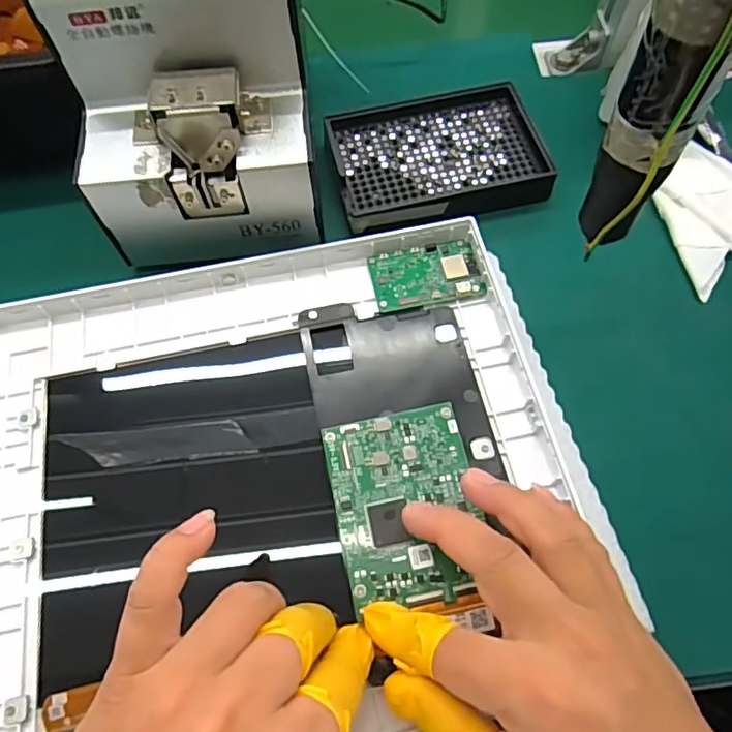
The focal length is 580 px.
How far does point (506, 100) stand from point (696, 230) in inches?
6.16

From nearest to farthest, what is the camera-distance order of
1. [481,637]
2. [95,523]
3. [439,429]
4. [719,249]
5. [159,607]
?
[159,607]
[481,637]
[439,429]
[719,249]
[95,523]

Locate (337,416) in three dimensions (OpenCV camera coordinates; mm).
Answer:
(-15, 27, 306)

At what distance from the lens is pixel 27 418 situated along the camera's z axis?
0.31 metres

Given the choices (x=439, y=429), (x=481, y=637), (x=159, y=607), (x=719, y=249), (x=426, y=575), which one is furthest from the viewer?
(x=719, y=249)

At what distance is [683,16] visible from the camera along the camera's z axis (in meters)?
0.19

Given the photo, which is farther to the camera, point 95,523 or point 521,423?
point 95,523

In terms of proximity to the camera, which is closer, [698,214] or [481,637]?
[481,637]

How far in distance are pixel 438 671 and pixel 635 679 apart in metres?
0.07

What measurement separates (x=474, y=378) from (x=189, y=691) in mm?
200

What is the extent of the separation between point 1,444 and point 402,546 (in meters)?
0.22

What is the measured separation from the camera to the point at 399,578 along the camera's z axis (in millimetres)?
269

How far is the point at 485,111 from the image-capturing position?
0.41 meters

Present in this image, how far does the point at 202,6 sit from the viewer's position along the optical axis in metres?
0.29

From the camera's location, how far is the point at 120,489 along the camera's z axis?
5.944 ft

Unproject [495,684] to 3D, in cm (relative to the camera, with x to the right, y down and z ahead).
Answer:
(4.6, 11.3, 20.5)

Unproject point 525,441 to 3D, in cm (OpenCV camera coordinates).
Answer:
(8.5, 4.0, 30.6)

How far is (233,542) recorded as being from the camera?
3.656 ft

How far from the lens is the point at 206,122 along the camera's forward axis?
29.5 cm

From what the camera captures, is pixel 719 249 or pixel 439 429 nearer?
pixel 439 429

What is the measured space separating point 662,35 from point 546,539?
187mm

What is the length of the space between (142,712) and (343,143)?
34.4 centimetres

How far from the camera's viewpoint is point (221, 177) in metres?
0.31
